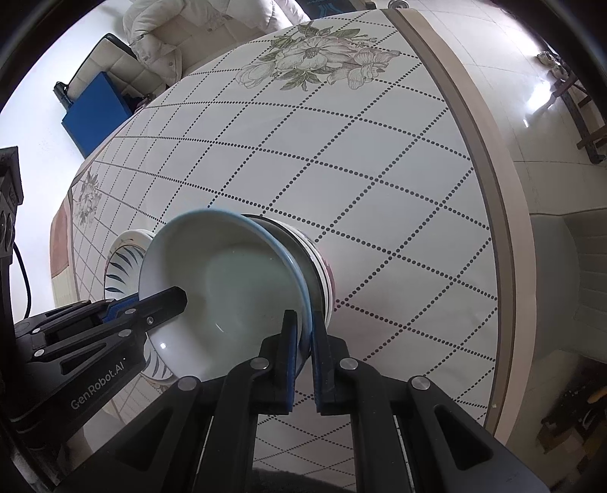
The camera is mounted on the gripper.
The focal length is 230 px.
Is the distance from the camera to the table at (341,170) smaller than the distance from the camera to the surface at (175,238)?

No

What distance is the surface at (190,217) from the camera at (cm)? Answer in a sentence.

As far as I can tell, the surface at (190,217) is 10.7 centimetres from the camera.

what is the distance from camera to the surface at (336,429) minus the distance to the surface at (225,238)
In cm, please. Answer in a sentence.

Along the viewing axis, the surface at (336,429) lies beyond the surface at (225,238) by 6.5 centimetres.

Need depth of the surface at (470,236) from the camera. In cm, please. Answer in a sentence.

The picture puts the surface at (470,236) at a depth of 16.6 centimetres.

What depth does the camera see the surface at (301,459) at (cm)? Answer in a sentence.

The distance between the lens and the surface at (301,459) is 22.4 centimetres.

